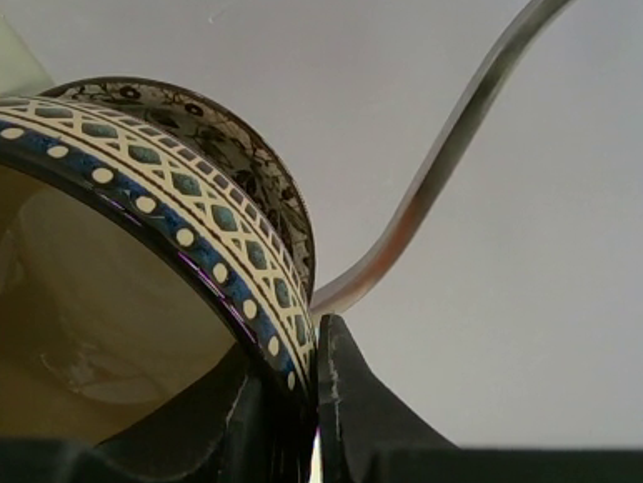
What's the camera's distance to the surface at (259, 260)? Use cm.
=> About 10.8 cm
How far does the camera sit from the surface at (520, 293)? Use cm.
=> About 43.0 cm
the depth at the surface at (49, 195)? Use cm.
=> About 15.5 cm
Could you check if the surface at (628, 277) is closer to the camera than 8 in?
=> No
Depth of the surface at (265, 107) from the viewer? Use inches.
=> About 13.6 in
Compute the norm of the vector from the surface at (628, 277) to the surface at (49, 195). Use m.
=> About 0.385 m
